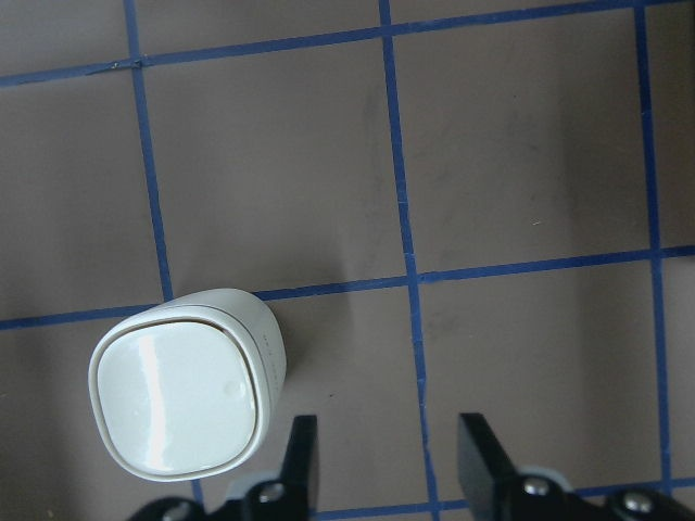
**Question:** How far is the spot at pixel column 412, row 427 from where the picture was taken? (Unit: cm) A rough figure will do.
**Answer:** Around 51 cm.

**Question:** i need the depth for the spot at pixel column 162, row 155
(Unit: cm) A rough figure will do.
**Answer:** About 48 cm.

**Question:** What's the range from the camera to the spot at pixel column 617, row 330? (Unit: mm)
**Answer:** I'd estimate 489 mm.

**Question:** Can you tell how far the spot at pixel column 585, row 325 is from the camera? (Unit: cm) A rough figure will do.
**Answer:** 49 cm or so.

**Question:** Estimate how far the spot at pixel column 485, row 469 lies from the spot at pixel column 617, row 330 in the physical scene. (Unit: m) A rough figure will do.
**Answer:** It comes to 0.43 m.

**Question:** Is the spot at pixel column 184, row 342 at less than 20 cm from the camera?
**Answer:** Nope.

